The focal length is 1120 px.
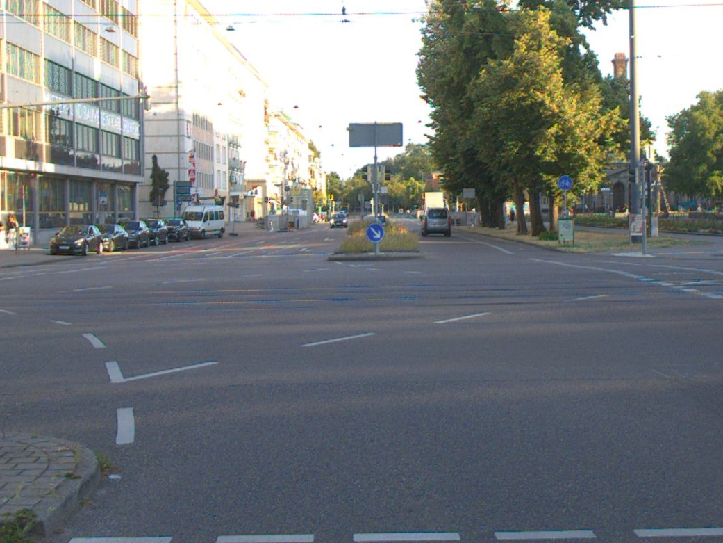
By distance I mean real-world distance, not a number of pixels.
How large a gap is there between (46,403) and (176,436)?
1.93 meters

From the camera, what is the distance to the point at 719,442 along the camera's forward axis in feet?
25.4

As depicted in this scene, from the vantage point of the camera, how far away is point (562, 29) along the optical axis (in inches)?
2377

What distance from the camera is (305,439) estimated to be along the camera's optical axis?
8012 mm

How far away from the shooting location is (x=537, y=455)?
7345 mm

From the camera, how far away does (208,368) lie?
1137 cm

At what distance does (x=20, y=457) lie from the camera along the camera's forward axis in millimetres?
6948

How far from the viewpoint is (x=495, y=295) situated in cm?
1968

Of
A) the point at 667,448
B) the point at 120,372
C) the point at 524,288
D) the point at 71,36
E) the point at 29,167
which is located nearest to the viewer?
the point at 667,448

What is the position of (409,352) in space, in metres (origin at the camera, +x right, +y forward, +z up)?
(0.53, 12.41, -0.85)

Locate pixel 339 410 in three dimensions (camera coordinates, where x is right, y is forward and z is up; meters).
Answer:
(-0.17, 9.02, -1.05)

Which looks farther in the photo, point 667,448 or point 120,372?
point 120,372

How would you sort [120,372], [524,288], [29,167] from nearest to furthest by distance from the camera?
[120,372]
[524,288]
[29,167]

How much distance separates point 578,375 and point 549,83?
43.9 metres

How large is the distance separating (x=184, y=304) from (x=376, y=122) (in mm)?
23002

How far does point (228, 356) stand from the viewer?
12.3m

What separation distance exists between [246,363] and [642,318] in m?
6.30

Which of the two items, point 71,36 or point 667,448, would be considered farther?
point 71,36

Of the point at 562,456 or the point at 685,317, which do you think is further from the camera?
the point at 685,317

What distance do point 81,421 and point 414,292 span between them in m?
12.2

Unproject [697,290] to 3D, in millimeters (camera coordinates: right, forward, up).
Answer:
(5867, 19363, -332)

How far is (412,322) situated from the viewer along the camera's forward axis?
15.5 m

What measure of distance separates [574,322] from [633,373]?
14.0 feet
